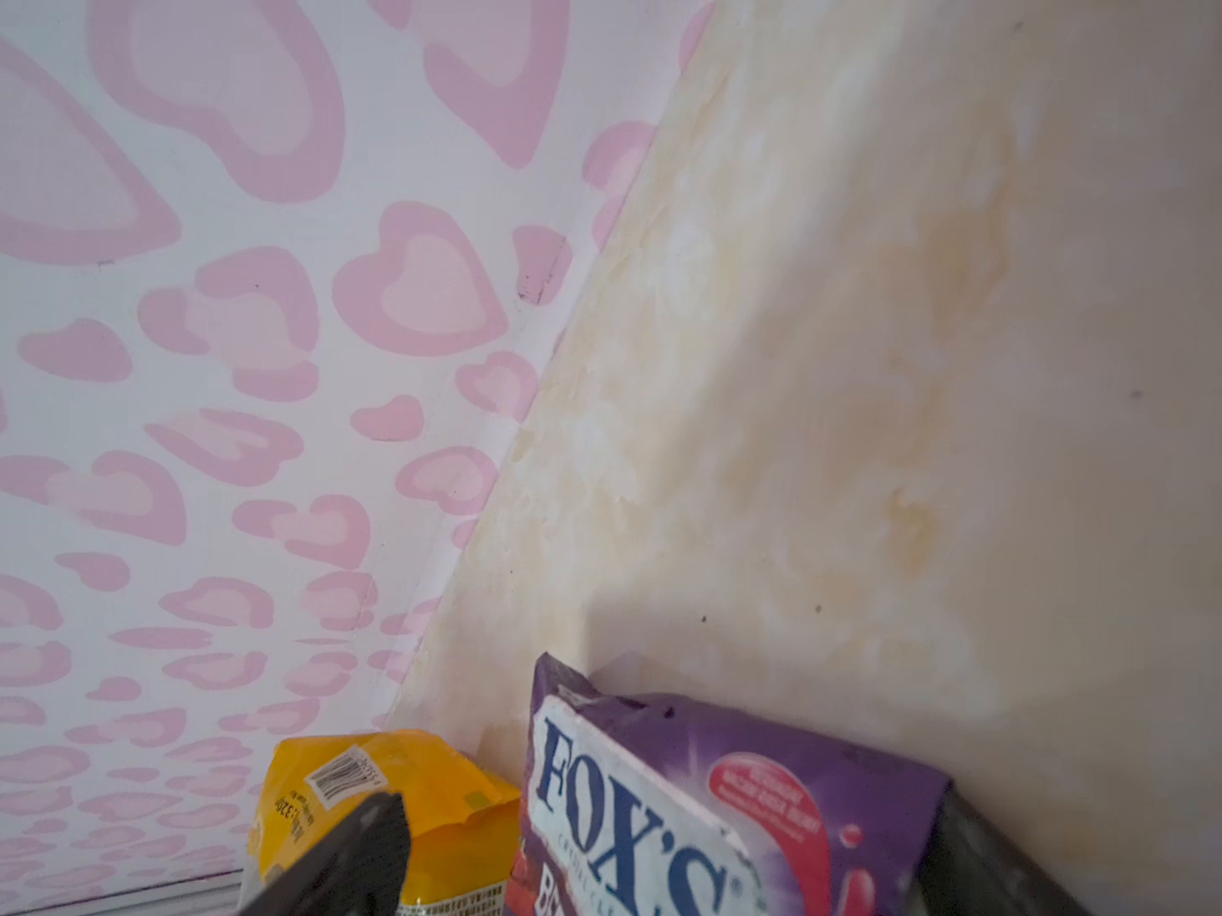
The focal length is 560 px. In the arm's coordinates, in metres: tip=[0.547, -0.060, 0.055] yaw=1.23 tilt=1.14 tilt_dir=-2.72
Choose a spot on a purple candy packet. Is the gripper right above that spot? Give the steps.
Purple candy packet: pixel (643, 867)
Going straight down, the gripper lands at: (726, 810)
Offset right in the image ≈ -0.021 m
Offset up in the image ≈ -0.013 m
Image right, in the arm's axes = (cos(yaw), sin(yaw)) = (cos(1.23), sin(1.23)) = (0.334, 0.942)
Image up, in the arm's axes = (-sin(yaw), cos(yaw)) = (-0.942, 0.334)
Move = offset right * image right + offset up * image up = -0.021 * (0.334, 0.942) + (-0.013) * (-0.942, 0.334) = (0.005, -0.024) m
Goal = tip + move = (0.547, -0.060) + (0.005, -0.024) = (0.552, -0.084) m
Distance to move = sqrt(0.005^2 + (-0.024)^2) = 0.025 m
Lined up (within 0.02 m)? 0.025 >= 0.02, so no
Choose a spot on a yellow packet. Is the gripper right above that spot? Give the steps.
Yellow packet: pixel (450, 807)
Going straight down, the gripper lands at: (726, 810)
Offset right in the image ≈ -0.159 m
Offset up in the image ≈ -0.028 m
Image right, in the arm's axes = (cos(yaw), sin(yaw)) = (cos(1.23), sin(1.23)) = (0.334, 0.942)
Image up, in the arm's axes = (-sin(yaw), cos(yaw)) = (-0.942, 0.334)
Move = offset right * image right + offset up * image up = -0.159 * (0.334, 0.942) + (-0.028) * (-0.942, 0.334) = (-0.027, -0.159) m
Goal = tip + move = (0.547, -0.060) + (-0.027, -0.159) = (0.520, -0.219) m
Distance to move = sqrt((-0.027)^2 + (-0.159)^2) = 0.161 m
Lined up (within 0.02 m)? 0.161 >= 0.02, so no
